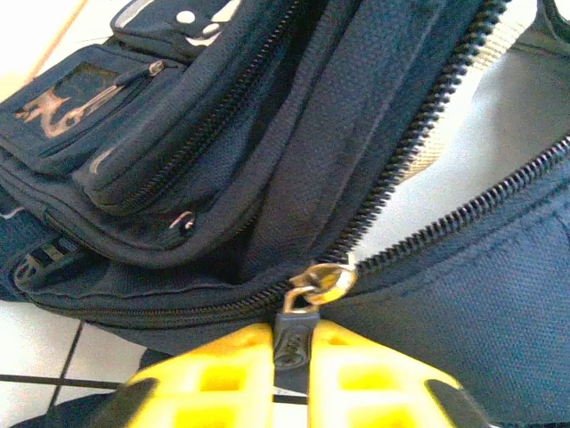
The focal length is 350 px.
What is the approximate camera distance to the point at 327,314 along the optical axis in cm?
9.6

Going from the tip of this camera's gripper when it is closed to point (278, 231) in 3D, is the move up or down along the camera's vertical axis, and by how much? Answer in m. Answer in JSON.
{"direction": "up", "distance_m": 0.030}

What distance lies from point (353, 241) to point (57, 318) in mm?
243

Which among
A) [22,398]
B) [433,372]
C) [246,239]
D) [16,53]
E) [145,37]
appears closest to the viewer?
[433,372]

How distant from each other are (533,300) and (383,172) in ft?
0.17

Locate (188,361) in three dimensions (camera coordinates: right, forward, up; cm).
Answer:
(-1.9, 7.1, -2.9)

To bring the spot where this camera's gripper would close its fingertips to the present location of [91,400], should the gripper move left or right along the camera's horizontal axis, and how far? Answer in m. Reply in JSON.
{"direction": "left", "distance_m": 0.114}

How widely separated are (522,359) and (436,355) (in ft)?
0.08

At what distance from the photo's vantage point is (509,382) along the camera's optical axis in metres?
0.10

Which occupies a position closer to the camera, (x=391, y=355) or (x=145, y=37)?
(x=391, y=355)

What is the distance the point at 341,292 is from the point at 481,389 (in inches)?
2.13

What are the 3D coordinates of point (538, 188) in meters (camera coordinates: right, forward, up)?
(0.060, 0.082, 0.006)

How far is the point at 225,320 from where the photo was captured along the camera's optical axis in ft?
0.35

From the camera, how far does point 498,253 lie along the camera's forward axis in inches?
3.32

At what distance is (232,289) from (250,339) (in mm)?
25

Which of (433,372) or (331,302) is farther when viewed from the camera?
(331,302)

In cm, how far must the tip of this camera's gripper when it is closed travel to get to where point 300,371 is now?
1.4

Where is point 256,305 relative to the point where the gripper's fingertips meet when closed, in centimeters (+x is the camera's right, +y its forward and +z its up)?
(-0.9, 0.6, 0.9)

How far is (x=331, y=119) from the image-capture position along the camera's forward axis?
0.09 m

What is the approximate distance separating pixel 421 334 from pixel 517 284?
27 millimetres

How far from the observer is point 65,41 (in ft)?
1.57

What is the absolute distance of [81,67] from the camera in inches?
11.56

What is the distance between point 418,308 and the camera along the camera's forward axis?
0.09 m

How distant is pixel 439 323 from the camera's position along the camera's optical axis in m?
0.09

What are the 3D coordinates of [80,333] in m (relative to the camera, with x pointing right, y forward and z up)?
(-0.138, 0.237, -0.080)

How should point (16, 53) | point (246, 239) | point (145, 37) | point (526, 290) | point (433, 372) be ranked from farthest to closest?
point (16, 53) > point (145, 37) > point (246, 239) > point (526, 290) > point (433, 372)
